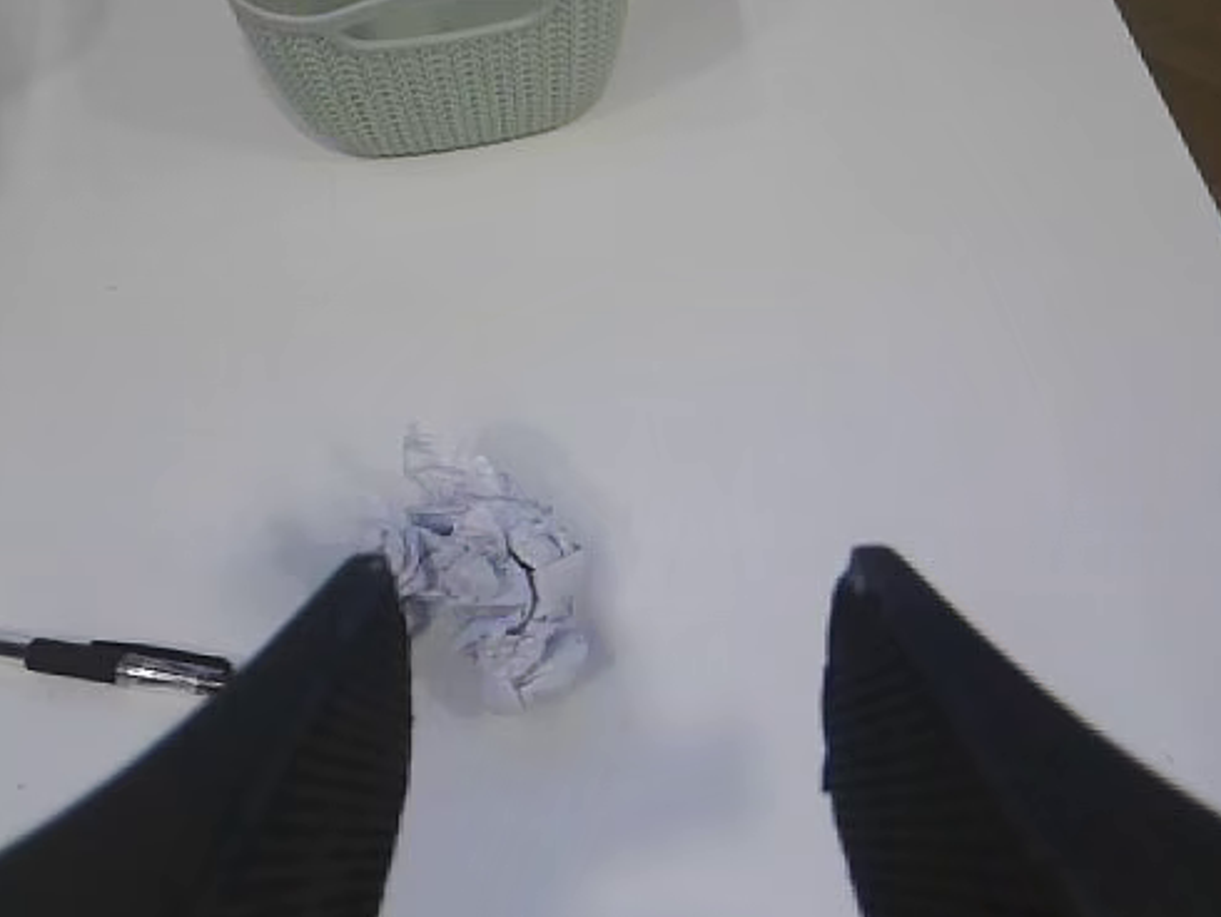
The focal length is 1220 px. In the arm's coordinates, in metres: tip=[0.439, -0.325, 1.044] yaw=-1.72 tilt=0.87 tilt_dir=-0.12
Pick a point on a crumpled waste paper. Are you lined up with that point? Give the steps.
Crumpled waste paper: at (487, 569)
Spot straight below the gripper: (621, 801)
Gap right in the image ≈ -0.039 m
Gap up in the image ≈ 0.062 m
Image right, in the arm's axes = (cos(yaw), sin(yaw)) = (cos(-1.72), sin(-1.72)) = (-0.149, -0.989)
Image up, in the arm's axes = (-sin(yaw), cos(yaw)) = (0.989, -0.149)
Move = gap right × image right + gap up × image up = -0.039 × (-0.149, -0.989) + 0.062 × (0.989, -0.149) = (0.067, 0.029) m
New position = tip + move = (0.439, -0.325) + (0.067, 0.029) = (0.506, -0.296) m
Length of the move = √(0.067² + 0.029²) = 0.073 m
Lined up (within 0.02 m)? 0.073 ≥ 0.02, so no
